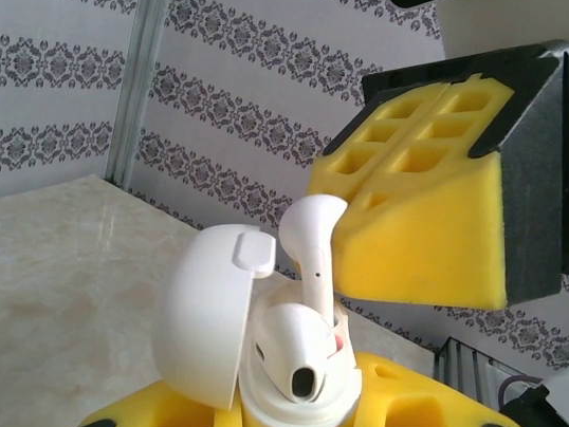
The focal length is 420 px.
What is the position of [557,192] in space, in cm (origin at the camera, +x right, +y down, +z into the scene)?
(6.6, -0.5, 9.8)

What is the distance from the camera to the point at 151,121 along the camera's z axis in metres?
0.831

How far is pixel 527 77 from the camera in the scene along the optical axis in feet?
0.313

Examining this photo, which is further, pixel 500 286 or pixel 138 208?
pixel 138 208

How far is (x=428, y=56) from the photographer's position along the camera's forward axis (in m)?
0.629

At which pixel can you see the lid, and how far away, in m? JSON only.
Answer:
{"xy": [208, 323], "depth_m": 0.061}

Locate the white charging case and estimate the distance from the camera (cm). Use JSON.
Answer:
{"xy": [293, 411], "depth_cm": 6.1}

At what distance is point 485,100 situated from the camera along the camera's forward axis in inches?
3.91

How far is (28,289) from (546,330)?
76.5 centimetres

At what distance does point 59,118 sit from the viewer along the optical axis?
0.704 meters

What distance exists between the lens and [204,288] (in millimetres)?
64

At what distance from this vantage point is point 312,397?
2.42 inches

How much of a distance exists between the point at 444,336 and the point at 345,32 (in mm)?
546

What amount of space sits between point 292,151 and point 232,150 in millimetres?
120

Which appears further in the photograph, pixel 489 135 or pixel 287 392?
pixel 489 135

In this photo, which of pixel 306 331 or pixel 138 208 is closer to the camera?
pixel 306 331

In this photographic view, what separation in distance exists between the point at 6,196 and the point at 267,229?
0.432m

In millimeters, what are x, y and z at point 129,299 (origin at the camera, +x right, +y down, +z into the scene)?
(-201, 112, 542)

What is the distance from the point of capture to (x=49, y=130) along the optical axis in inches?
27.35
